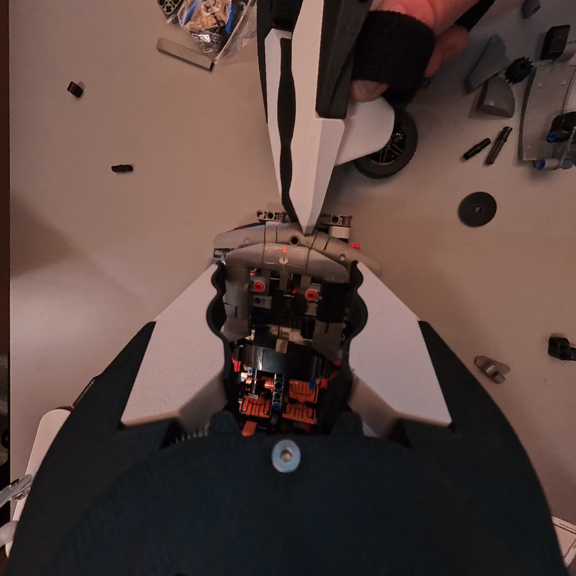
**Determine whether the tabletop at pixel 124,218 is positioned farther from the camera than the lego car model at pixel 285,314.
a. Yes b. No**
a

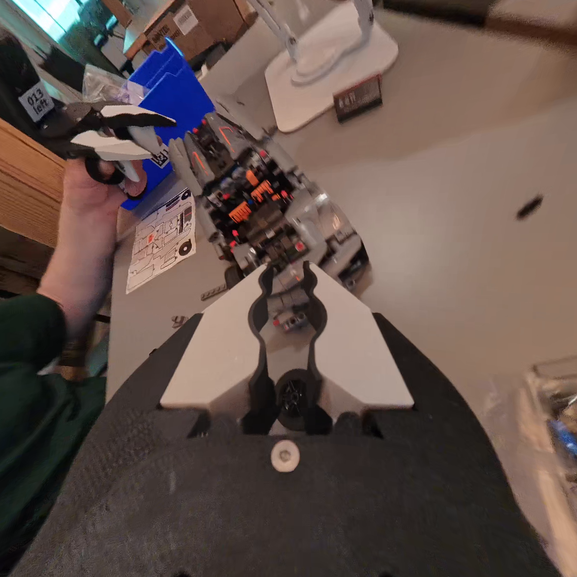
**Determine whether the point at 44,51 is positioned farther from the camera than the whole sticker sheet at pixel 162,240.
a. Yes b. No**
a

